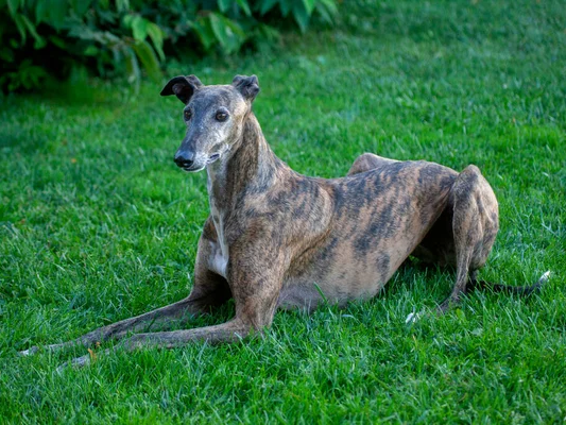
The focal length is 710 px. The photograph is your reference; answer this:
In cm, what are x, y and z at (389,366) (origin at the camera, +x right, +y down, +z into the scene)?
(56, 81, 376)

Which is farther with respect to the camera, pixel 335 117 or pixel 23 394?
pixel 335 117

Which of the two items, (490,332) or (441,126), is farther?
(441,126)

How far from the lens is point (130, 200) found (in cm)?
638

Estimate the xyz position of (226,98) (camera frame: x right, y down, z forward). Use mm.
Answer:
(-325, -659, 4090)

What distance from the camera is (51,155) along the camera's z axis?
7.47 metres

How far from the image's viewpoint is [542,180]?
243 inches

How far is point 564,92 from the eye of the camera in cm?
798

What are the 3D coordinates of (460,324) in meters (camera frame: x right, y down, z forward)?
(1.03, 0.65, 4.10)

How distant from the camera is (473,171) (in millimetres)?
4694

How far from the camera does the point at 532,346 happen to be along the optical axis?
3.82m

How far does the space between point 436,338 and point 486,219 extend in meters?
1.04

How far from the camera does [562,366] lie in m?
3.62

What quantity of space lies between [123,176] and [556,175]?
3993 millimetres

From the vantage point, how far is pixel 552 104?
768 centimetres

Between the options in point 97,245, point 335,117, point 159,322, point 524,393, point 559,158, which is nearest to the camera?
point 524,393

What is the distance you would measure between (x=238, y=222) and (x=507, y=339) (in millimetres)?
1639

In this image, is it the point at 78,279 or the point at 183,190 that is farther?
the point at 183,190

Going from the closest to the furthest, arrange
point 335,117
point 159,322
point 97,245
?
point 159,322 < point 97,245 < point 335,117

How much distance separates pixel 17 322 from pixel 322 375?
78.6 inches

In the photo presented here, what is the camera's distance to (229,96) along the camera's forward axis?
412 cm

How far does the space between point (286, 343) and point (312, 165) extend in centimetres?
305

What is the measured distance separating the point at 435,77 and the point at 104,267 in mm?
5455
